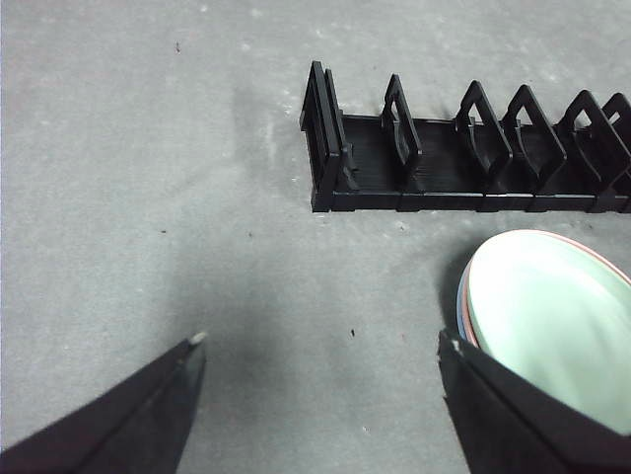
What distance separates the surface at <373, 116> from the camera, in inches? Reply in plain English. Along the camera's viewing axis, the surface at <373, 116> is 19.0 inches out.
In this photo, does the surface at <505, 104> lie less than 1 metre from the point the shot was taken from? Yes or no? yes
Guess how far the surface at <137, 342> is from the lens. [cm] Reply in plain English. The estimated depth of the surface at <137, 342> from the camera is 32.8 centimetres.
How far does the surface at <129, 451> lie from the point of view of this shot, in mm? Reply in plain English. Seen from the camera, the surface at <129, 451> lies at a depth of 84 millimetres.
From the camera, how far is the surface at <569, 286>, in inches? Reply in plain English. Relative to the camera, the surface at <569, 286> sits at a depth of 16.7 inches.
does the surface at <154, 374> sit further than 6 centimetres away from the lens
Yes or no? yes
